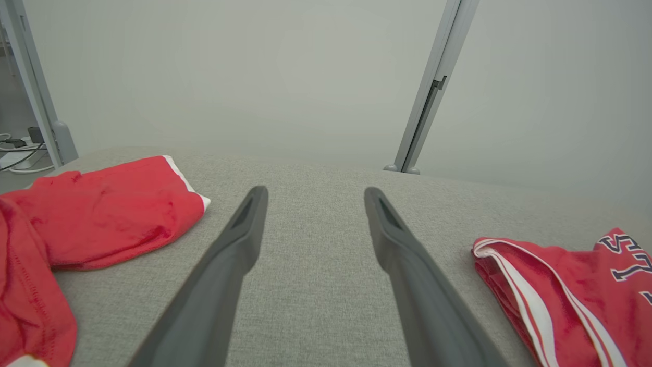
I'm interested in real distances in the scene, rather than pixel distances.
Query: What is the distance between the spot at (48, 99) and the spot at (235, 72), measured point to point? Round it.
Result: 57 cm
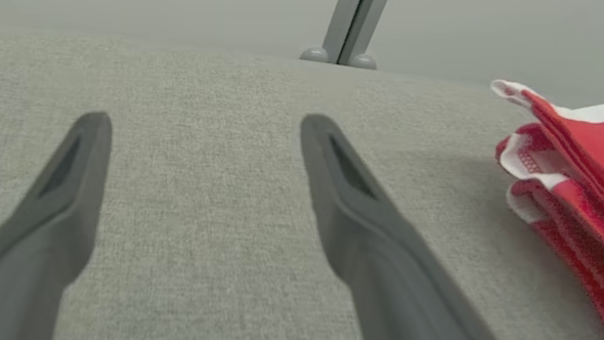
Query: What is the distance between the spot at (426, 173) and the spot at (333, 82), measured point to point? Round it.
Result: 11 cm
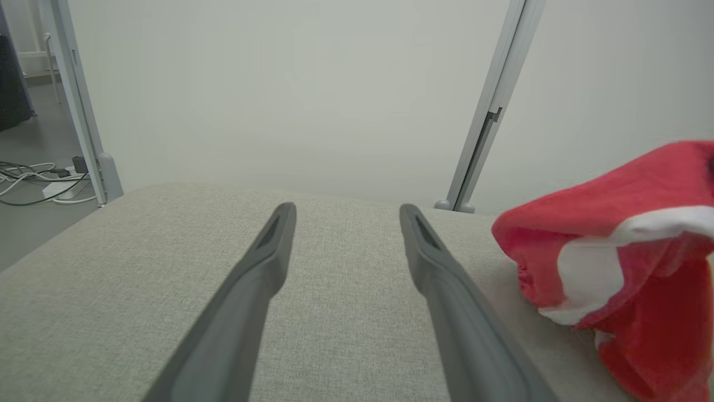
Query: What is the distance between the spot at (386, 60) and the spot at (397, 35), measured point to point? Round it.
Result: 5 cm
